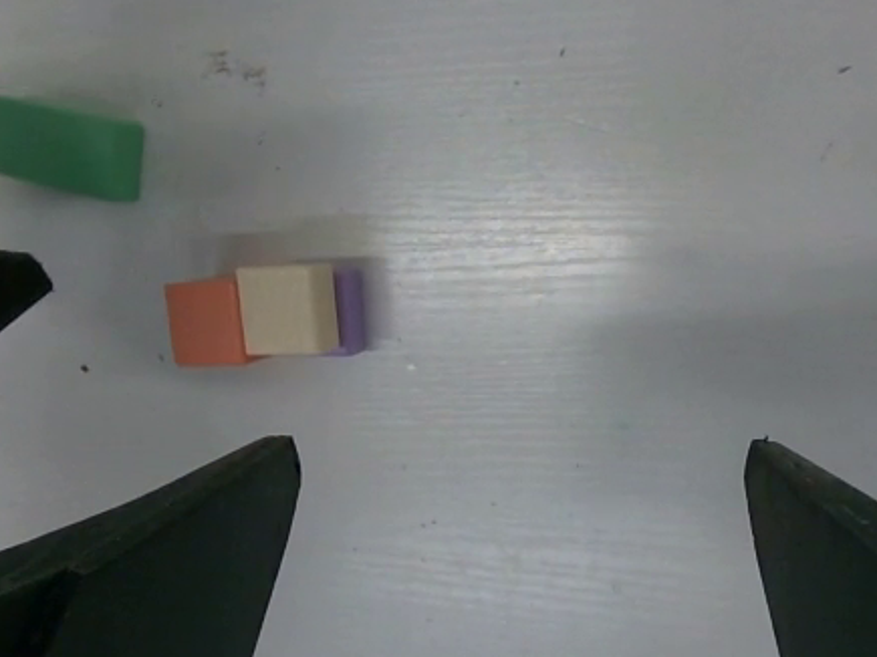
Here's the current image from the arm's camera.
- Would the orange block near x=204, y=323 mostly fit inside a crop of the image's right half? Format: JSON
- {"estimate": "no"}
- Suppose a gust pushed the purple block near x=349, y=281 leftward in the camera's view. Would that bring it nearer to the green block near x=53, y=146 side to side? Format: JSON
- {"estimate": "yes"}
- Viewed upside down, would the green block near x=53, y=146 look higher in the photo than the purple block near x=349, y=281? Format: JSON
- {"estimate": "no"}
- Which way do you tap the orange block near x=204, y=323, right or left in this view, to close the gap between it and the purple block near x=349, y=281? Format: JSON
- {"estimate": "right"}
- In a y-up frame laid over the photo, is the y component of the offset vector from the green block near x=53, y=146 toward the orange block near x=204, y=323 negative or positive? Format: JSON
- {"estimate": "negative"}
